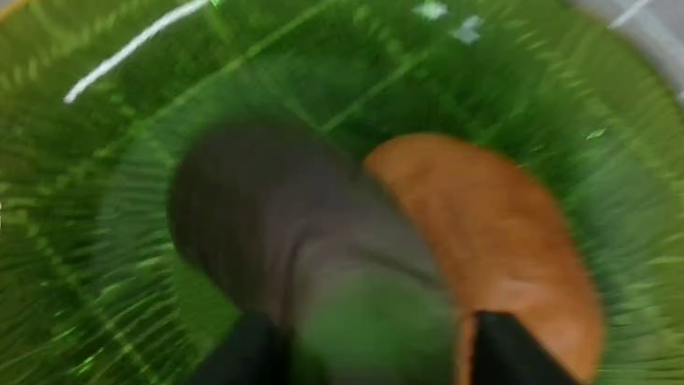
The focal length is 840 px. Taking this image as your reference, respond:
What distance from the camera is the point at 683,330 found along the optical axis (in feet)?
0.901

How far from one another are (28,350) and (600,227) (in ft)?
0.623

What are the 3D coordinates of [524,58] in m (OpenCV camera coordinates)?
(0.066, -0.048, 0.300)

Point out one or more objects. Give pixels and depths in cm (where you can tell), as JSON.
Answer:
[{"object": "orange-brown vegetable", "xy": [498, 229], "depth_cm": 23.4}, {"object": "dark-purple eggplant", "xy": [284, 229]}, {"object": "green plate", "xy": [42, 193], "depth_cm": 26.5}]

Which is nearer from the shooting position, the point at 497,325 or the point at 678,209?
the point at 497,325

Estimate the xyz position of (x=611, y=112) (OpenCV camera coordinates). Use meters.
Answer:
(0.094, -0.028, 0.290)

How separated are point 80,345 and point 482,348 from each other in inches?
7.08

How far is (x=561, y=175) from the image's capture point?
29.8cm

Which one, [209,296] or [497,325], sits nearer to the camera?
[497,325]

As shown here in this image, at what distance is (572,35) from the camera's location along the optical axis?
29.1cm

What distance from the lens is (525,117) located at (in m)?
0.303

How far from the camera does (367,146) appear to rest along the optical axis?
0.958ft

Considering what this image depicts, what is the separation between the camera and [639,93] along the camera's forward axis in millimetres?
285

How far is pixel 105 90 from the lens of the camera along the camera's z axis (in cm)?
27.4

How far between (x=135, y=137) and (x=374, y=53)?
90 mm

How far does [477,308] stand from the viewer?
22.8 centimetres

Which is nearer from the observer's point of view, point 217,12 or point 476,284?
point 476,284

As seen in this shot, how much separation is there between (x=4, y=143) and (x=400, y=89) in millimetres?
133
